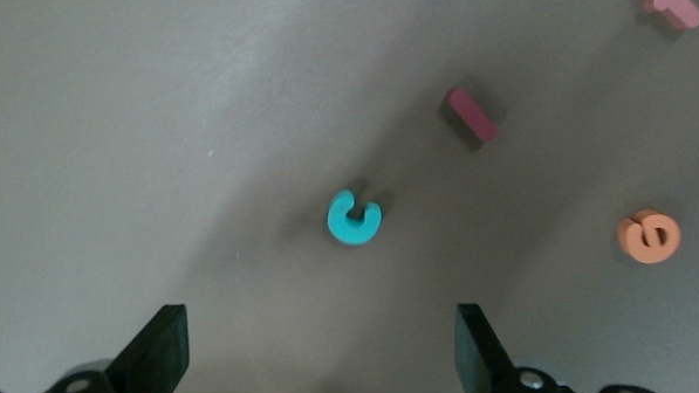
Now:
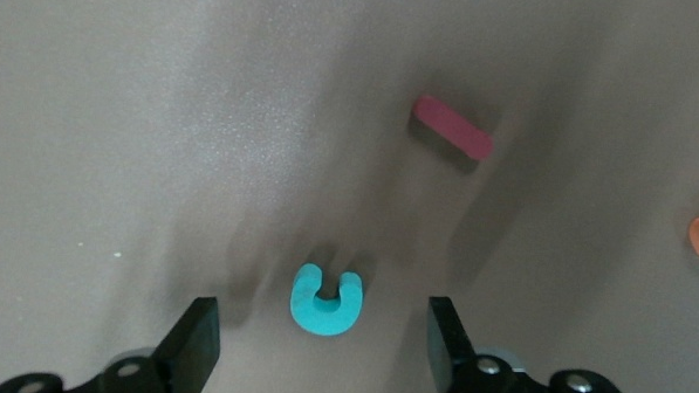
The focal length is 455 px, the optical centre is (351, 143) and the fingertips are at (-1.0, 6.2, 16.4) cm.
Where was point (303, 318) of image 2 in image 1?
[335, 228]
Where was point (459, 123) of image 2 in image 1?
[477, 112]
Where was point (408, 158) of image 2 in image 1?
[434, 130]
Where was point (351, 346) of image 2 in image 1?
[367, 254]
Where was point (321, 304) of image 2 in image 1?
[350, 220]
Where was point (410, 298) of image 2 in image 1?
[414, 230]
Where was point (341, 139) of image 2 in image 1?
[390, 105]
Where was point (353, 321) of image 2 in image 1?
[370, 236]
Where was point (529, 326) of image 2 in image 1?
[492, 274]
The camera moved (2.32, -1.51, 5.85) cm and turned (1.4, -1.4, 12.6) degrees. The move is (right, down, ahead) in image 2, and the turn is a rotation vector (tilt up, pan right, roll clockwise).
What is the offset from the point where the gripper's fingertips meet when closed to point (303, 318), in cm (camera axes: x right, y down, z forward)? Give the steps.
Match in image 1: (335, 228)
Lens distortion: small
With the camera's turn undone = (335, 228) rotated by (-1.4, 1.4, -12.6) degrees = (366, 240)
Disparity in y = 240 - 318 = -78 px
Pixels from centre = 240 - 143 = 97 px
Depth = (focal length × move down - pixels from centre × move ahead) / disparity = (455 × (-1.51) - 97 × 5.85) / (-78) = (-687.05 - 567.45) / (-78) = -1254.5 / (-78) = 16.1 cm
Right of the camera = (x - centre x) × depth / focal length = (303 - 351) × 16.1 / 455 = -1.7 cm
Down from the camera = (y - centre y) × depth / focal length = (318 - 143) × 16.1 / 455 = 6.2 cm
From the fingertips = (right, down, depth) - fingertips = (-1.7, 6.2, 16.1) - (-1.0, 6.2, 16.4) = (-0.7, 0.0, -0.3) cm
Between the fingers? yes
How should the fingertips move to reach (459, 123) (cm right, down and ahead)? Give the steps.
Match in image 1: (477, 112)
Lens distortion: small
With the camera's turn undone = (477, 112) rotated by (-1.4, 1.4, -12.6) degrees = (480, 95)
Disparity in y = 95 - 123 = -28 px
Pixels from centre = 95 - 143 = -48 px
Depth = (focal length × move down - pixels from centre × move ahead) / disparity = (455 × (-1.51) - (-48) × 5.85) / (-28) = (-687.05 - (-280.8)) / (-28) = -406.25 / (-28) = 14.5 cm
Right of the camera = (x - centre x) × depth / focal length = (459 - 351) × 14.5 / 455 = 3.4 cm
Down from the camera = (y - centre y) × depth / focal length = (123 - 143) × 14.5 / 455 = -0.6 cm
From the fingertips = (right, down, depth) - fingertips = (3.4, -0.6, 14.5) - (-1.0, 6.2, 16.4) = (4.4, -6.8, -1.9) cm
Between the fingers? no
